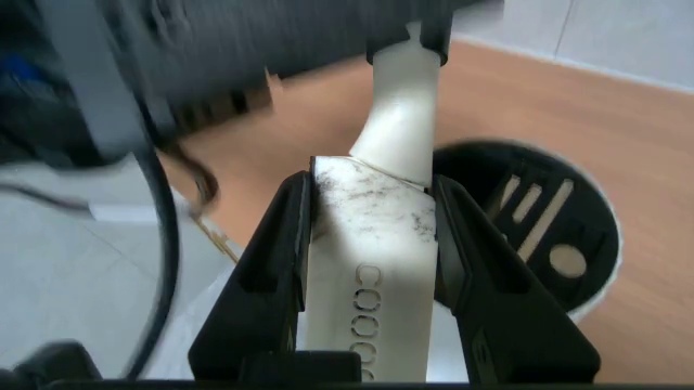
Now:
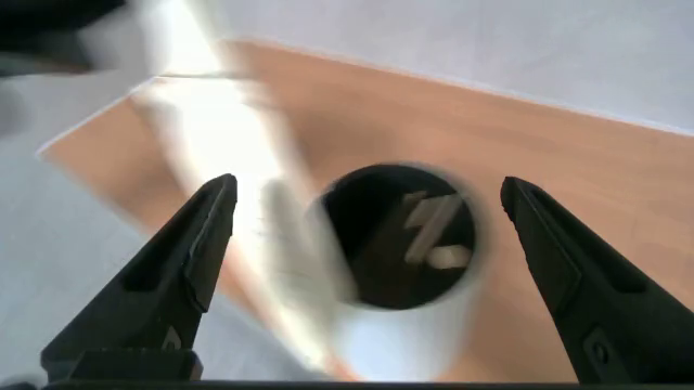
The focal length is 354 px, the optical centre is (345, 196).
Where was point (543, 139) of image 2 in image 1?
[629, 122]
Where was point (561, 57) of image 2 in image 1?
[666, 24]
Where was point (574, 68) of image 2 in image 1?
[682, 38]
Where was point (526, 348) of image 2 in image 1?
[613, 363]
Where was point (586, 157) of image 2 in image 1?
[684, 145]
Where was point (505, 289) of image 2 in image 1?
hidden
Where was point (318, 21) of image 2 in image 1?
out of view
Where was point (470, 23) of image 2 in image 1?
out of view
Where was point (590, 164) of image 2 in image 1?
[689, 153]
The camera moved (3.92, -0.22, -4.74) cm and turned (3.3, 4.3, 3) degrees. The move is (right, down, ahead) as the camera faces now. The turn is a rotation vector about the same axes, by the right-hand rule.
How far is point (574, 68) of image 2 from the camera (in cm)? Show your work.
In image 1: (682, 38)
Lens distortion: small
Corrected for the turn = (682, 38) rotated by (-3.3, -4.3, -3) degrees = (620, 56)
Parallax in x = 620 − 574 = 46 px
Pixels from centre = 620 − 345 = 275 px
Depth = (focal length × move right − pixels from centre × move ahead) / parallax = (354 × 3.92 − 275 × (-4.74)) / 46 = (1387.68 − (-1303.5)) / 46 = 2691.18 / 46 = 58.5 cm
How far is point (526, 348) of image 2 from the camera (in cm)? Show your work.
In image 1: (613, 363)
Lens distortion: small
Corrected for the turn = (613, 363) rotated by (-3.3, -4.3, -3) degrees = (588, 366)
Parallax in x = 588 − 526 = 62 px
Pixels from centre = 588 − 345 = 243 px
Depth = (focal length × move right − pixels from centre × move ahead) / parallax = (354 × 3.92 − 243 × (-4.74)) / 62 = (1387.68 − (-1151.82)) / 62 = 2539.5 / 62 = 41.0 cm
